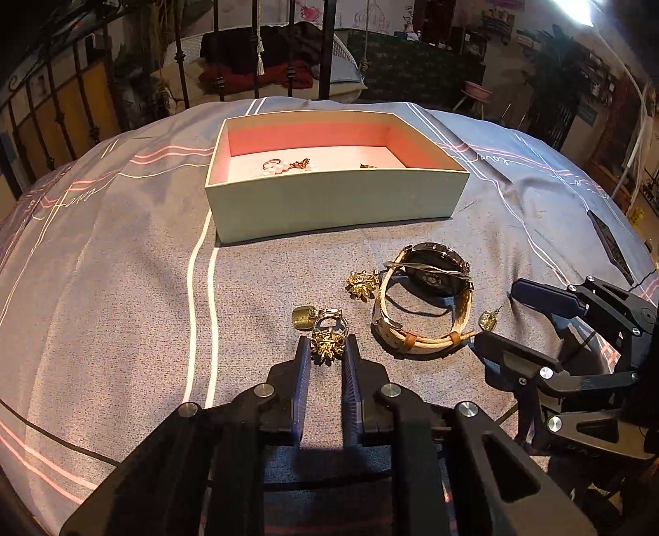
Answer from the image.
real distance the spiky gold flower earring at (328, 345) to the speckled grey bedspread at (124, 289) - 5.6 inches
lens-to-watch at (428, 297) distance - 5.9 inches
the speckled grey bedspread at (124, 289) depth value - 5.1 inches
